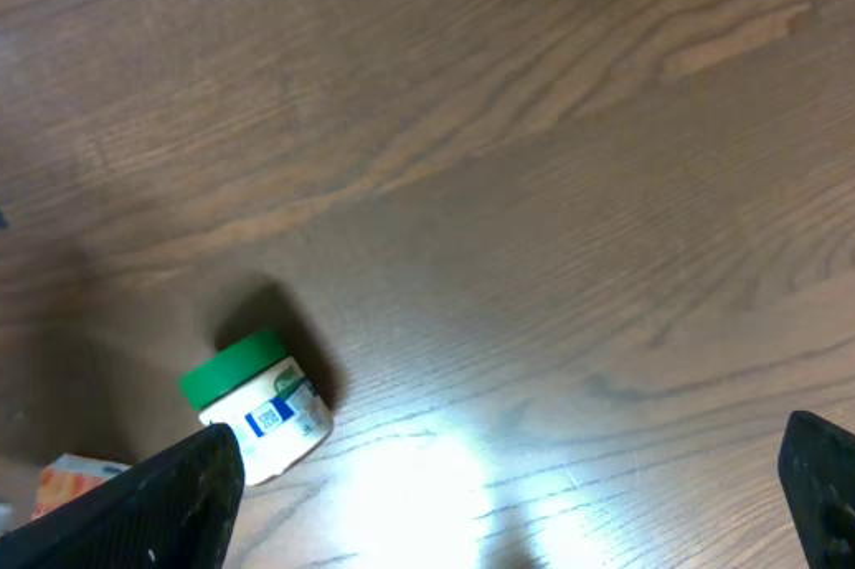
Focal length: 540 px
### Which way should I jog the tool to line it up with the jar at (250, 393), left or right?
left

### Depth of the jar at (250, 393) from the viewer, in inches? A rough figure will do. Leave out the unit.
13

